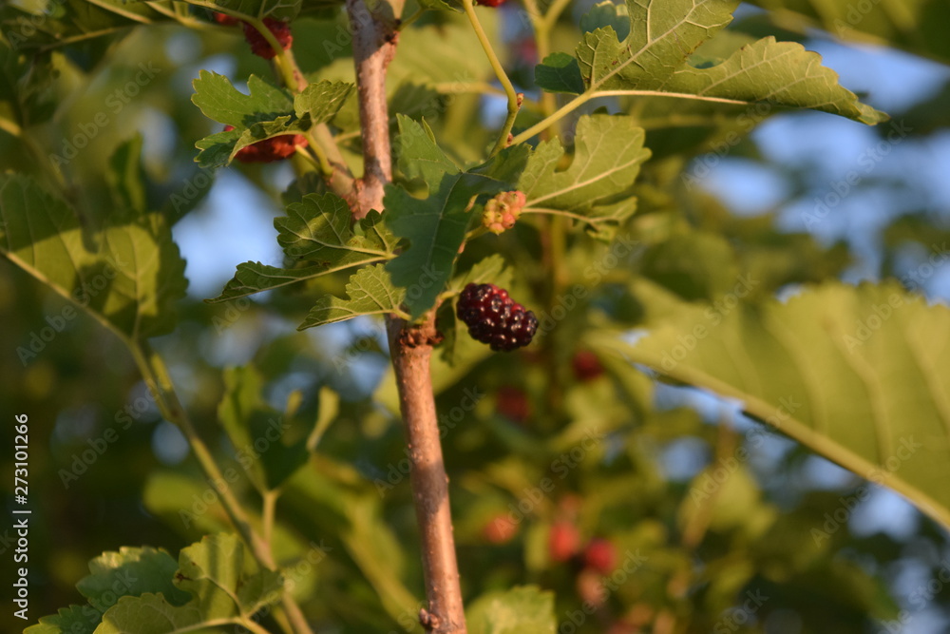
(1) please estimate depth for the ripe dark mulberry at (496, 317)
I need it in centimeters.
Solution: ~35.7 cm
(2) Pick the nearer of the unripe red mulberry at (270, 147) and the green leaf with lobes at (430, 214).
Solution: The green leaf with lobes
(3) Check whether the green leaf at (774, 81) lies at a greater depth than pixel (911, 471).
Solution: No
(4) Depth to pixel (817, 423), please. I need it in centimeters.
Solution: ~43.4 cm
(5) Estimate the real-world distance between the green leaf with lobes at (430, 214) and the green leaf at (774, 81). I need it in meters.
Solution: ~0.101 m
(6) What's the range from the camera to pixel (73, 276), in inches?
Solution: ~16.1 in
